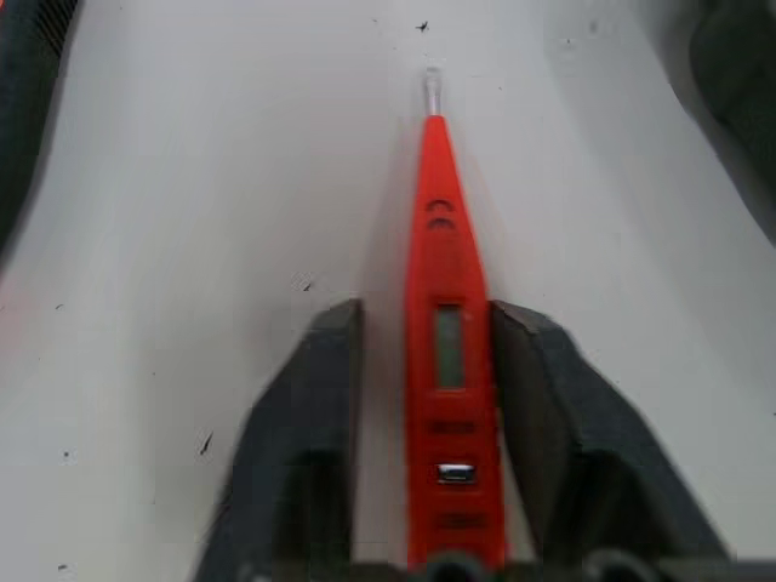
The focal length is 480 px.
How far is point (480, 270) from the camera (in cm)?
9.8
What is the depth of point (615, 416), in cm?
6.5
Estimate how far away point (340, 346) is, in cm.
8.3
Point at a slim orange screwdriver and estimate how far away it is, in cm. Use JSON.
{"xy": [443, 329], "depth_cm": 9.3}
